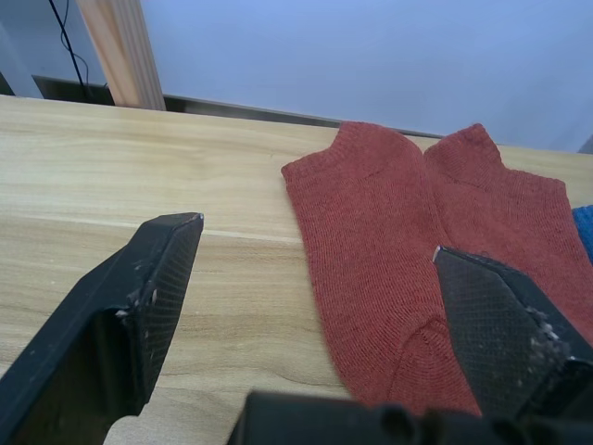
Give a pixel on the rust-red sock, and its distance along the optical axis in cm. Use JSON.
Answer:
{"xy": [389, 279], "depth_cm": 18.8}

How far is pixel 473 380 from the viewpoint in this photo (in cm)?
8.1

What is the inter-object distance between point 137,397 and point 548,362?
75mm

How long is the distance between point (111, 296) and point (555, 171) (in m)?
0.29

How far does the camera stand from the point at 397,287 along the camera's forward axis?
18.5 cm

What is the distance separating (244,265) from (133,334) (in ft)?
0.52

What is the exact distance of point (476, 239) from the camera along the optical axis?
0.691 ft

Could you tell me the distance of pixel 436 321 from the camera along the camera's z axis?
0.18 meters

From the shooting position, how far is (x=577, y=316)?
177mm

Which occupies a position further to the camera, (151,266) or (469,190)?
(469,190)

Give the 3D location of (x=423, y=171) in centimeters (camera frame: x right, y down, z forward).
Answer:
(8.4, -3.4, 24.2)

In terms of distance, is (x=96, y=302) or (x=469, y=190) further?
(x=469, y=190)

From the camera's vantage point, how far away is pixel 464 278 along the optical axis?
0.09 metres

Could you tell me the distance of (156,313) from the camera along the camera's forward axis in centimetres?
6.7

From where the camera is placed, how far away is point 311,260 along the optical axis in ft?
0.68

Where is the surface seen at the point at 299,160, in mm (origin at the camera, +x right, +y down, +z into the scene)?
(1, -44, 257)

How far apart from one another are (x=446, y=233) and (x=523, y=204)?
0.198ft

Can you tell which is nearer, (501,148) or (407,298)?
(407,298)
